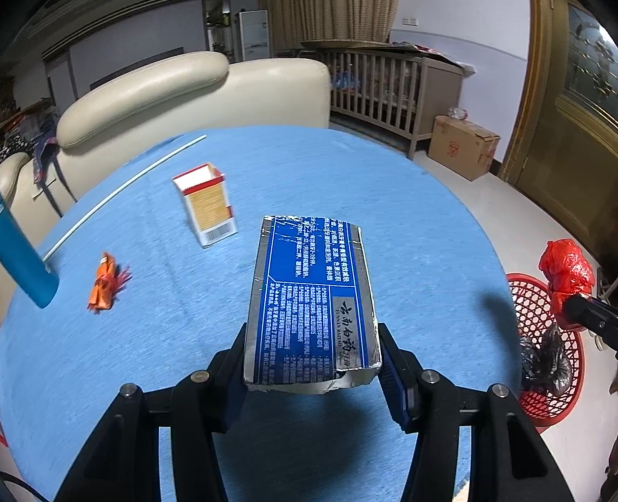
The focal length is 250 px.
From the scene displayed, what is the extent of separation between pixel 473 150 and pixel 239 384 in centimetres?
199.1

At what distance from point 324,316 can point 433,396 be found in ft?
0.178

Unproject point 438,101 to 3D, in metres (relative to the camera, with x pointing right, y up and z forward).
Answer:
(0.986, 1.159, 1.487)

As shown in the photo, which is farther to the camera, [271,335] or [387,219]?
[387,219]

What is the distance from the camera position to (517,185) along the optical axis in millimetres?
1551

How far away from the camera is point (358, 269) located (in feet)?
0.395

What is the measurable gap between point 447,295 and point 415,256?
58 mm

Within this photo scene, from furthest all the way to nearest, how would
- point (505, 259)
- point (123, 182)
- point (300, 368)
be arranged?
point (505, 259), point (123, 182), point (300, 368)

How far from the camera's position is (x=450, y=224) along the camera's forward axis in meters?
0.294

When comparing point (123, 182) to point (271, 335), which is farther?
point (123, 182)

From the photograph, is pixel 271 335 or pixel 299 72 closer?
pixel 271 335

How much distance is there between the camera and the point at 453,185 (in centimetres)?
152.8

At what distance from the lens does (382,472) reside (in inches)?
4.64

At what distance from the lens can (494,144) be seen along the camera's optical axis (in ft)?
4.912

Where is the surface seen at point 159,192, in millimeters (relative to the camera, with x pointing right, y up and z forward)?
(-264, 106, 380)

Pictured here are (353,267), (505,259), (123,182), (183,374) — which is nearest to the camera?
(353,267)

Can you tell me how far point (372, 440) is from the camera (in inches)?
5.39

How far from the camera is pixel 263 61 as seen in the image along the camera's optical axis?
608mm

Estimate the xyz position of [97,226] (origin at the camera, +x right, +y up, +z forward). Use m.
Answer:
(-0.381, 0.051, 0.332)

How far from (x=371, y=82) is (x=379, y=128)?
450mm

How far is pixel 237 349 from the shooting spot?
91mm

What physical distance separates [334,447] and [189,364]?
134 millimetres

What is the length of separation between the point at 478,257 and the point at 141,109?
75.6 cm
